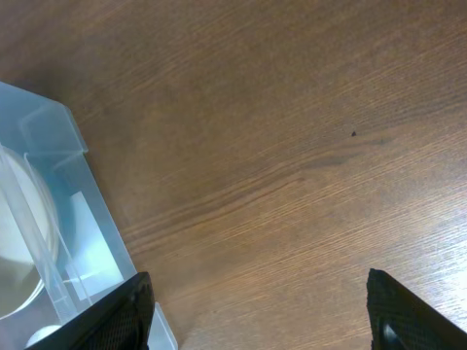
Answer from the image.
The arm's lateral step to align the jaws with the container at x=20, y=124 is 23 cm to the left.
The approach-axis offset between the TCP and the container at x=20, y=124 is 22 cm.
